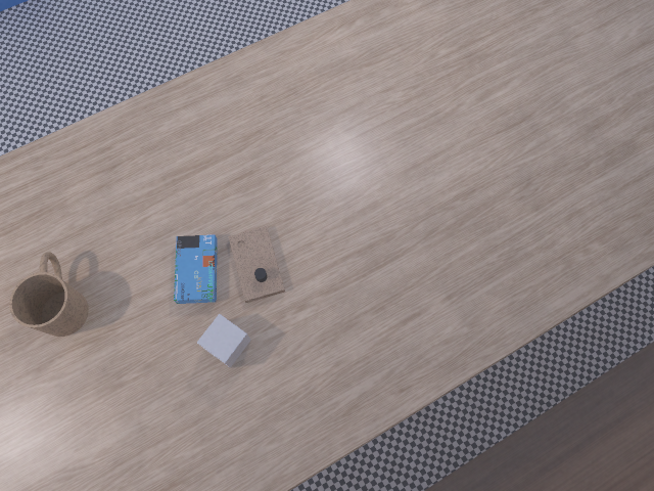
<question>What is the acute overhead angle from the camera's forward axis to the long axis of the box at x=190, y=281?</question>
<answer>6 deg</answer>
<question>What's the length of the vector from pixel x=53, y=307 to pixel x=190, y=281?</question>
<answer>211 millimetres</answer>
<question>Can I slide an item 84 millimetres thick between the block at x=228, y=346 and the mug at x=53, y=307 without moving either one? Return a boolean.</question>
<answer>true</answer>
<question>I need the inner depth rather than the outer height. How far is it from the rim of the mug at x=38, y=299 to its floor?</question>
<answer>80 millimetres</answer>
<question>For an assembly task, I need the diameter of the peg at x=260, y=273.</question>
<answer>18 millimetres</answer>
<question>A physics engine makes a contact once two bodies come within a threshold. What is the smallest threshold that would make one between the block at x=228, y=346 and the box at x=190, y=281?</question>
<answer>32 millimetres</answer>
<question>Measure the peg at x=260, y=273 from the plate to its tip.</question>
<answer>17 millimetres</answer>
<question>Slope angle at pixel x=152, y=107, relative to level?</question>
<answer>0 deg</answer>
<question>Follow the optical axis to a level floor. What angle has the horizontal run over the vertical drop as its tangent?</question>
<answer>20 deg</answer>
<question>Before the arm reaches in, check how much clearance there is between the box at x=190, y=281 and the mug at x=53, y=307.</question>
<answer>131 millimetres</answer>
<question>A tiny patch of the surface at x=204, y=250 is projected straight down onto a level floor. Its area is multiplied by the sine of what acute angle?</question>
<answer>90 deg</answer>
